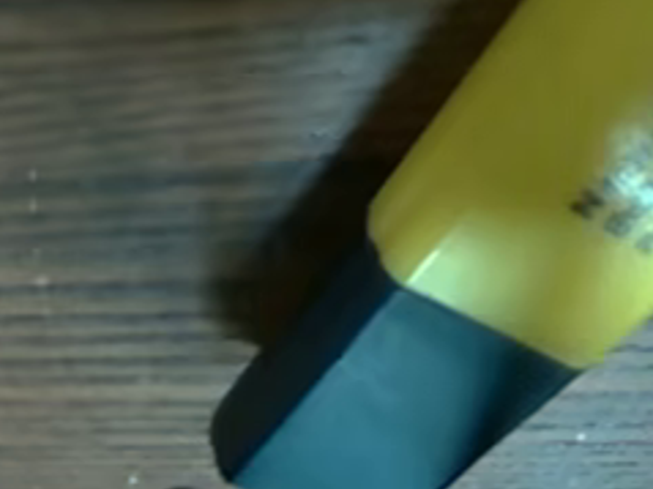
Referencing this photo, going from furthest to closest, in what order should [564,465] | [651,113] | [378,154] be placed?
[564,465] → [378,154] → [651,113]

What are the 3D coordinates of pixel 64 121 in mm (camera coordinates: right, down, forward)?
(-26, -12, 86)

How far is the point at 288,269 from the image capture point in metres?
0.10

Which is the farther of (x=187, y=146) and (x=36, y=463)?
(x=36, y=463)

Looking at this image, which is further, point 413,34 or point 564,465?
point 564,465

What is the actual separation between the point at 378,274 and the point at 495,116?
1.8cm

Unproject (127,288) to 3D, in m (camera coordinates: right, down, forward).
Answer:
(-0.022, 0.005, 0.100)

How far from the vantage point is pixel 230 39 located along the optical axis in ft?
0.26

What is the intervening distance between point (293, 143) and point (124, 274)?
2.7 centimetres

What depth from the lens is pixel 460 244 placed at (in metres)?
0.07

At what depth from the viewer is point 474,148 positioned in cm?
6.7

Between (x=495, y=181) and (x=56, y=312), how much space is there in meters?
0.06

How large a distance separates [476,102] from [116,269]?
0.05 metres

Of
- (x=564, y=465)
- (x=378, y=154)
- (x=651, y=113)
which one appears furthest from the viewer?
(x=564, y=465)

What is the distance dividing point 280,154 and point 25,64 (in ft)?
0.08

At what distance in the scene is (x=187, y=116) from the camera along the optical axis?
85 mm

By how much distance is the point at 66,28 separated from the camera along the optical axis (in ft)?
0.26

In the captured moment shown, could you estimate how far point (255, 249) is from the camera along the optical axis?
95 mm

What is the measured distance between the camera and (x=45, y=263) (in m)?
0.10

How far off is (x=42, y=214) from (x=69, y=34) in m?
0.02

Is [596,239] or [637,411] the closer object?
[596,239]

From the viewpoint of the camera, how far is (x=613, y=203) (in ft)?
0.22

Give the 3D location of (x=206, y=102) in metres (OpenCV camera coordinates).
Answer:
(-0.011, -0.013, 0.083)
